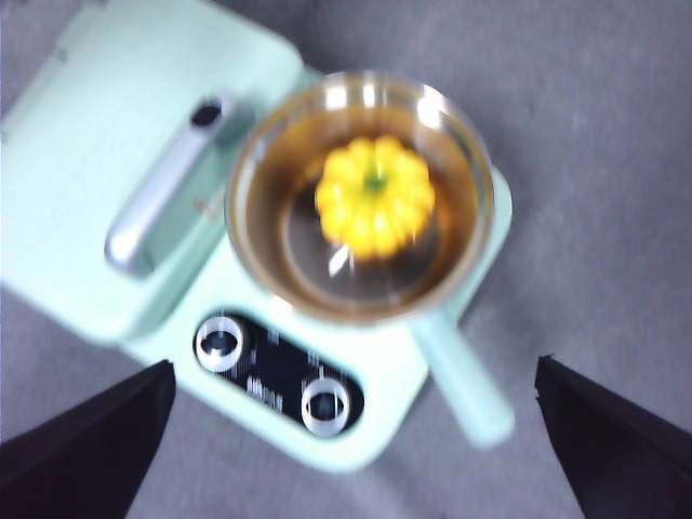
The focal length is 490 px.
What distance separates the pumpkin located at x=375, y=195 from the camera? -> 311 millimeters.
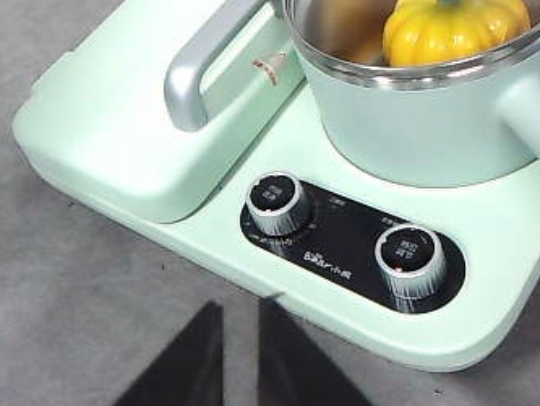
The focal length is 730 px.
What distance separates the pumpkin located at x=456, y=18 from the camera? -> 409 millimeters.
